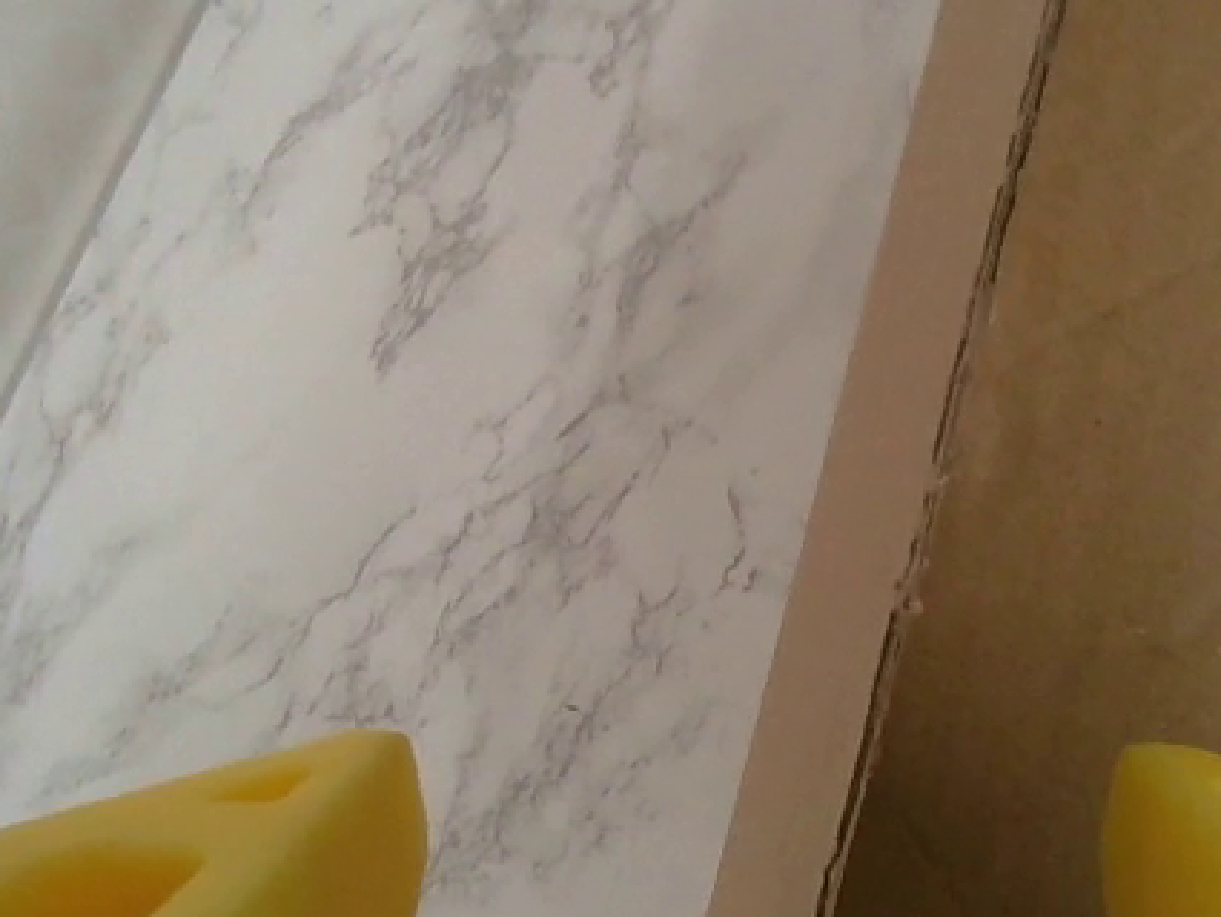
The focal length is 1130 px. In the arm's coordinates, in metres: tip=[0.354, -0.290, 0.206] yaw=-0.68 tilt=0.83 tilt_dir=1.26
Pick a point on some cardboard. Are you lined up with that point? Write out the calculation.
Cardboard: at (1113, 322)
Going straight down, the gripper lands at: (859, 784)
Gap right in the image ~ 0.029 m
Gap up in the image ~ 0.049 m
Image right, in the arm's axes = (cos(yaw), sin(yaw)) = (cos(-0.68), sin(-0.68)) = (0.778, -0.629)
Image up, in the arm's axes = (-sin(yaw), cos(yaw)) = (0.629, 0.778)
Move = gap right * image right + gap up * image up = 0.029 * (0.778, -0.629) + 0.049 * (0.629, 0.778) = (0.053, 0.020) m
Goal = tip + move = (0.354, -0.290) + (0.053, 0.020) = (0.407, -0.270) m
Length of the move = sqrt(0.053**2 + 0.020**2) = 0.057 m
Lined up (within 0.02 m)? 0.057 >= 0.02, so no
